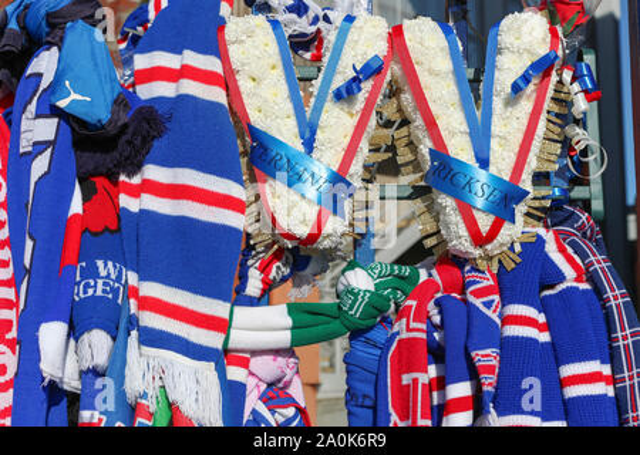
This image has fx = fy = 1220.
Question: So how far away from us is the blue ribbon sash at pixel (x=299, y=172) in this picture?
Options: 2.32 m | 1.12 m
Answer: 2.32 m

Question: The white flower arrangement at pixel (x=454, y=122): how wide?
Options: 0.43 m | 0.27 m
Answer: 0.27 m

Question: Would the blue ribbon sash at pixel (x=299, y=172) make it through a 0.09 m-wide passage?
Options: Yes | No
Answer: Yes

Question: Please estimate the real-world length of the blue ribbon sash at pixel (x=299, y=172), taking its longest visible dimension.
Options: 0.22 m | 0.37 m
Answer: 0.22 m

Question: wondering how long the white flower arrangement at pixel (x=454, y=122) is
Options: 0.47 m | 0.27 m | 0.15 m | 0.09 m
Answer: 0.47 m

